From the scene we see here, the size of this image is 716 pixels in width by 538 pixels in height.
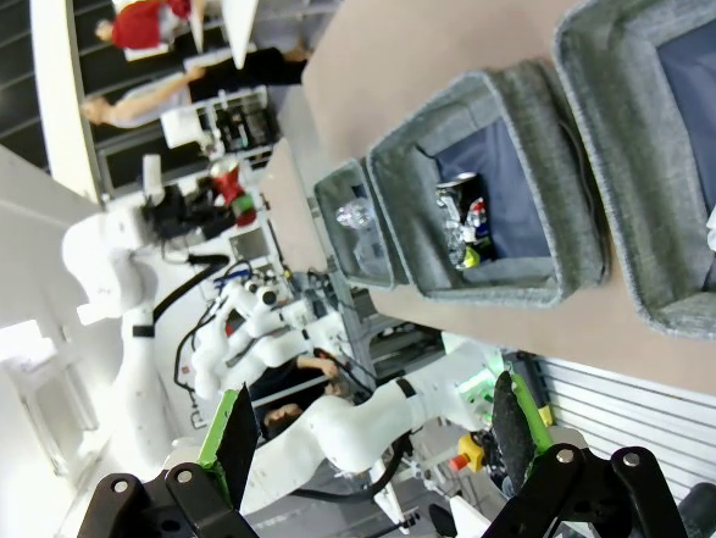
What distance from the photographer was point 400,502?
1.85 m

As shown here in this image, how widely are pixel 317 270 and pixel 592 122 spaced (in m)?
1.79

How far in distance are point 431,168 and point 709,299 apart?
1.366ft

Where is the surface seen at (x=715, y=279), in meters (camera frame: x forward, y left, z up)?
(0.255, -0.265, -0.007)

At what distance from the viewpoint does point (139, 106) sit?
105.04 inches

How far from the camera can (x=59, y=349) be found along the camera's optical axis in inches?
111.22

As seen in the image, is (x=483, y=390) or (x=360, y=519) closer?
(x=483, y=390)

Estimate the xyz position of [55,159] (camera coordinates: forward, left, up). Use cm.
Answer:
(466.2, 384.3, 142.1)

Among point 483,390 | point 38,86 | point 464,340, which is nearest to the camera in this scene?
point 483,390

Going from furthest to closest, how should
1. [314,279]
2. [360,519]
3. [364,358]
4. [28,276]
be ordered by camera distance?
[360,519]
[28,276]
[314,279]
[364,358]

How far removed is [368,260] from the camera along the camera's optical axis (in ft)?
3.13

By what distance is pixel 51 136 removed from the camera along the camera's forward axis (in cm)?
452.2

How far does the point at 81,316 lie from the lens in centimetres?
359.1

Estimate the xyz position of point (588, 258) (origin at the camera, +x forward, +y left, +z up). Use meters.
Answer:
(0.357, -0.202, 0.010)

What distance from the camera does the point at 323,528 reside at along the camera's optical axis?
11.619ft

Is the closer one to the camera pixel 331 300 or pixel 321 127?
pixel 321 127

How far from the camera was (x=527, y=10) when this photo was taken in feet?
1.16

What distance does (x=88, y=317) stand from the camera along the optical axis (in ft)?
12.37

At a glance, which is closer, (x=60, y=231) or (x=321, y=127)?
(x=321, y=127)

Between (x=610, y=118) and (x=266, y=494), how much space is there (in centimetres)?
82.1

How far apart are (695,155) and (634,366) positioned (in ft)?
0.72

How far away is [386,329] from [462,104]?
1.80 meters

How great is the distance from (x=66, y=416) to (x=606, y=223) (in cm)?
325.2
